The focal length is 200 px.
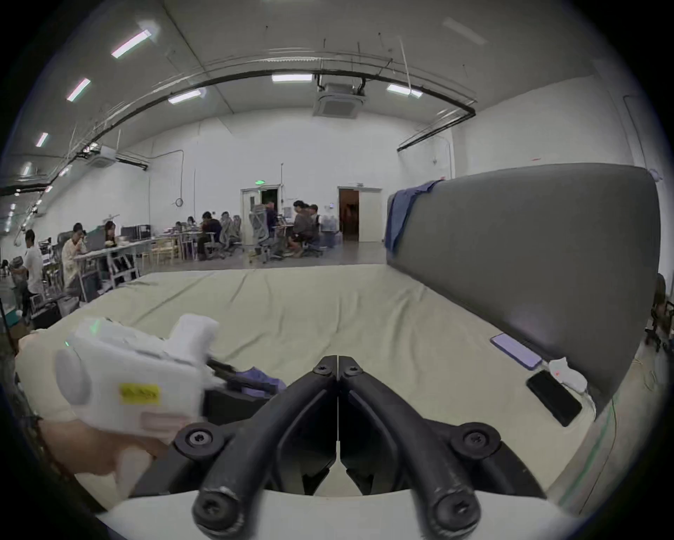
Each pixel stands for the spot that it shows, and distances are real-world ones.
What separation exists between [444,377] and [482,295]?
36.7cm

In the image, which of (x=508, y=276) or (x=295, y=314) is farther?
(x=295, y=314)

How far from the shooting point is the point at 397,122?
21.128 ft

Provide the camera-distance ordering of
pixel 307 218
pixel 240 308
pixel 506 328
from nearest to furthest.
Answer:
pixel 506 328
pixel 240 308
pixel 307 218

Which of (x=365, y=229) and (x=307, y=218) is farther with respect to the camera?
(x=365, y=229)

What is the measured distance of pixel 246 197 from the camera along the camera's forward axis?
6366 millimetres

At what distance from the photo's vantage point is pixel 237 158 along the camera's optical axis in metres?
5.93

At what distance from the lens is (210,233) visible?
4096mm

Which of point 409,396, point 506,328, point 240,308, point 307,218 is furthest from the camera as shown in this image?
point 307,218

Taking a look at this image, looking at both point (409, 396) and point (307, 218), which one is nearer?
point (409, 396)

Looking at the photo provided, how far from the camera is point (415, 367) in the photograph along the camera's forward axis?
388mm

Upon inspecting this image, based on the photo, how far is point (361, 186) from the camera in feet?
22.82

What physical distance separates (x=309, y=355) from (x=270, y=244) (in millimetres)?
3807

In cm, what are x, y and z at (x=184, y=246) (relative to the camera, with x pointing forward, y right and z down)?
(442.1, -416.8, -65.4)

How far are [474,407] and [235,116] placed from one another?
8.99 m

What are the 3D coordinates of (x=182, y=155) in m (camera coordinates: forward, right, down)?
(5.387, -6.056, -4.462)

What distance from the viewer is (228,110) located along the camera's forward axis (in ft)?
16.06

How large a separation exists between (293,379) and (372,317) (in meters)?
0.35

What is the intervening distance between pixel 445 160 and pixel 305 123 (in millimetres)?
5565

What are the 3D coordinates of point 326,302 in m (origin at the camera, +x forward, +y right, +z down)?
(0.763, -0.039, 0.126)

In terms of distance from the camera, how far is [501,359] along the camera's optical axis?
0.35m

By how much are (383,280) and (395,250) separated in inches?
10.71

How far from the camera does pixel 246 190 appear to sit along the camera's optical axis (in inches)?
248.61
